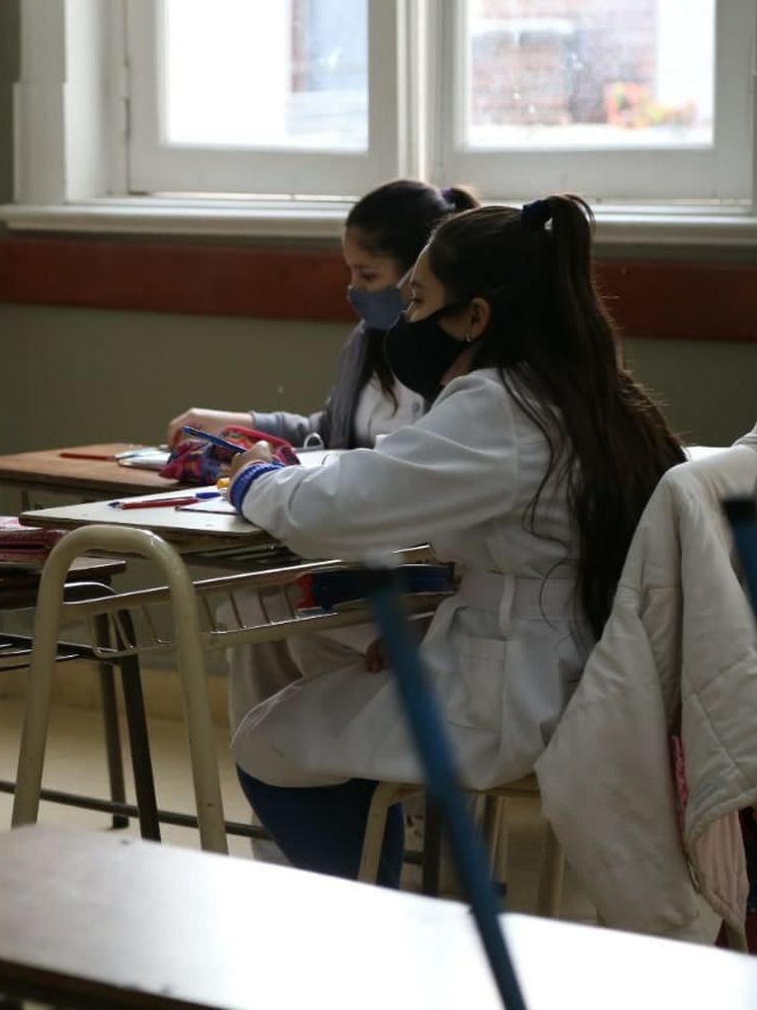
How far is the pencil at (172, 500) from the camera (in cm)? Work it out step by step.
Edge pixels: (112, 507), (220, 491)
Physical size parallel to the image plane ≈ 14.4 cm
Apparent size = √((220 − 112)² + (507 − 491)²) = 109 px
Focal length ≈ 3680 px
Depth = focal length × physical size ÷ apparent size = 3680 × 14.4 ÷ 109 = 486.2 cm
